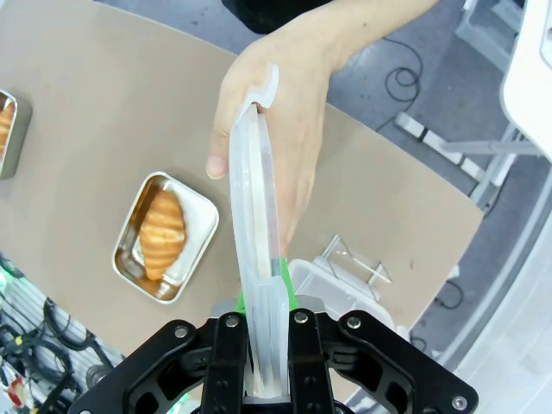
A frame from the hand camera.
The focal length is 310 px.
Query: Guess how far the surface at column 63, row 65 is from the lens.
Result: 514 millimeters
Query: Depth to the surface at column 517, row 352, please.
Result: 1038 millimeters
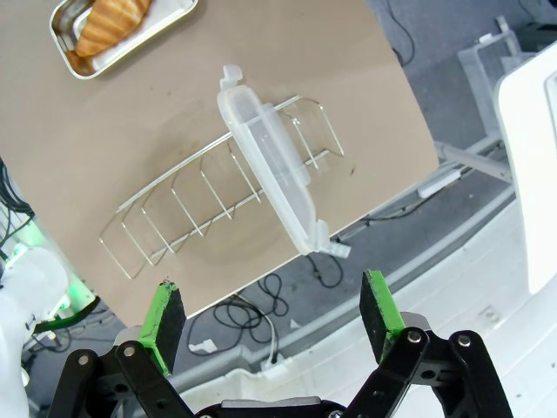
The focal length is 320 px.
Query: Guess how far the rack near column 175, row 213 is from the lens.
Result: 430 millimeters
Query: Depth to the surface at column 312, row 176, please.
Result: 431 millimeters
